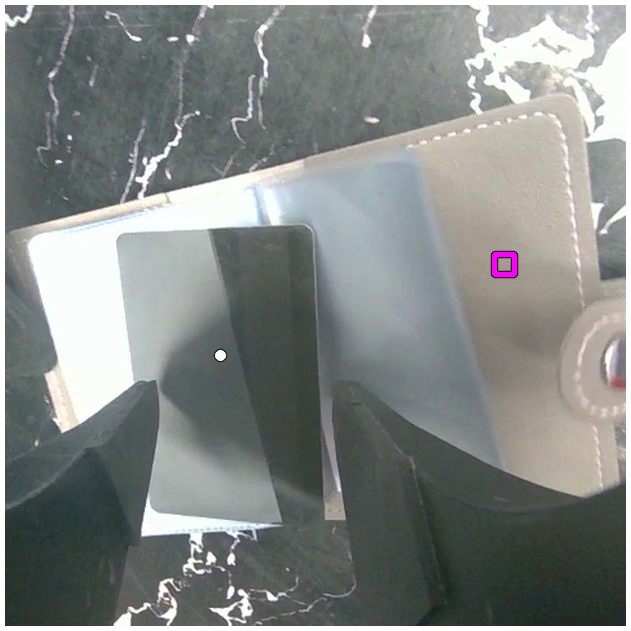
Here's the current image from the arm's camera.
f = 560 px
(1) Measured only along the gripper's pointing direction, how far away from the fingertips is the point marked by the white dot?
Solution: 1.1 cm
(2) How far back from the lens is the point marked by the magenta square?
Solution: 12.7 cm
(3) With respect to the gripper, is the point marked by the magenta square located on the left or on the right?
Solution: Right
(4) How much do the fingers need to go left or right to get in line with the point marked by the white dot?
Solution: Left 0.7 cm
